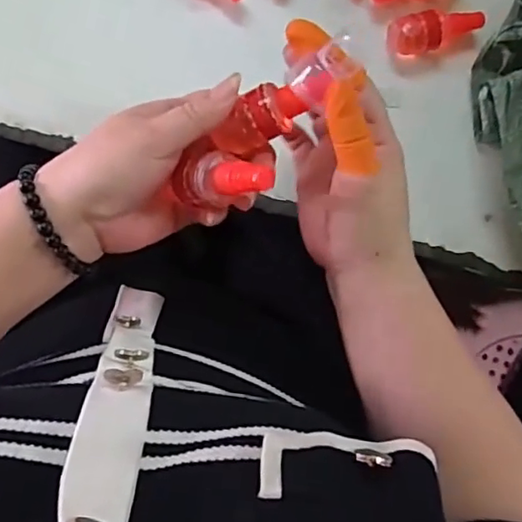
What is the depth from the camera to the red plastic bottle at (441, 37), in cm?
45.0
